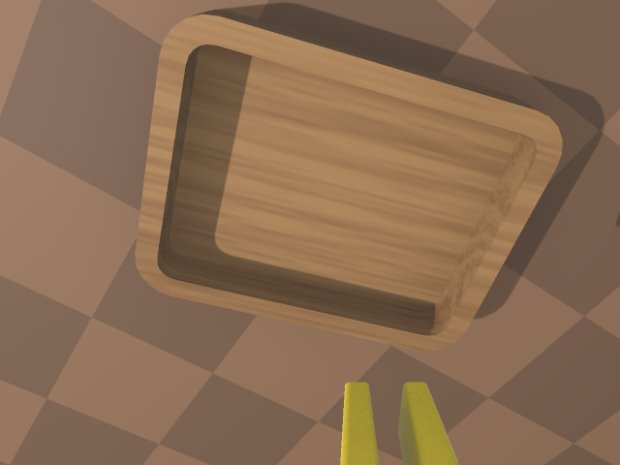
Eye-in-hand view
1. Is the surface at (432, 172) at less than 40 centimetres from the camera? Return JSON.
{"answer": true}
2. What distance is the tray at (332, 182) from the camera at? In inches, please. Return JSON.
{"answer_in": 6.4}
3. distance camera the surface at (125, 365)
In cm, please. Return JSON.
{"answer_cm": 20.7}
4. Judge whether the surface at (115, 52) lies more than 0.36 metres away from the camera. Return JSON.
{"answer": false}
